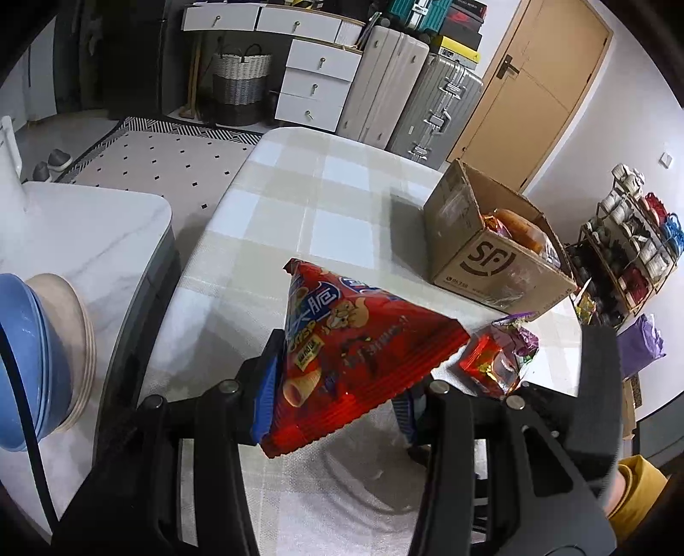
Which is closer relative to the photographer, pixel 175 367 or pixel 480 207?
pixel 175 367

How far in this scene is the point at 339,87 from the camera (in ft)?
4.188

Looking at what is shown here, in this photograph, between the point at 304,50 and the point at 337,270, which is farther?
the point at 304,50

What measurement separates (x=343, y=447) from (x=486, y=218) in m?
0.353

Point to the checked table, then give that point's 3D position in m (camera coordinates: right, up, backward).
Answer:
[299, 193], at (-0.053, 0.113, -0.379)

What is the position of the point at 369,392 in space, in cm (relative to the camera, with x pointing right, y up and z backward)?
(1.0, -3.7, -7.3)

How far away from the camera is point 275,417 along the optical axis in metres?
0.079

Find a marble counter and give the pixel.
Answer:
(107, 240)

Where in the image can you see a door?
[535,86]

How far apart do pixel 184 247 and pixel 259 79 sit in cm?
118.4

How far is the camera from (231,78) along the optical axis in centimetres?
119.8

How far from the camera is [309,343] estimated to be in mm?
94

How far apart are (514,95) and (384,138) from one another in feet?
4.683

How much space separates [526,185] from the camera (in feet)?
7.285

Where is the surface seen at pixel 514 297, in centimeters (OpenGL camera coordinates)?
(26.0, -4.1, -31.8)

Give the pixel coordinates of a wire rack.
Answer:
(629, 248)

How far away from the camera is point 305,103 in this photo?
1.384m

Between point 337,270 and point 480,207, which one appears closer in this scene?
point 337,270

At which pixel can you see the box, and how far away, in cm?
(492, 265), 28.6 cm

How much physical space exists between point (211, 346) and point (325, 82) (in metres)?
1.559

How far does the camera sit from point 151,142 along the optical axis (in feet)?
3.876

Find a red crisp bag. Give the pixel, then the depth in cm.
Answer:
(355, 342), 8.5 cm

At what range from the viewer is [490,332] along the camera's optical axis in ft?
0.946
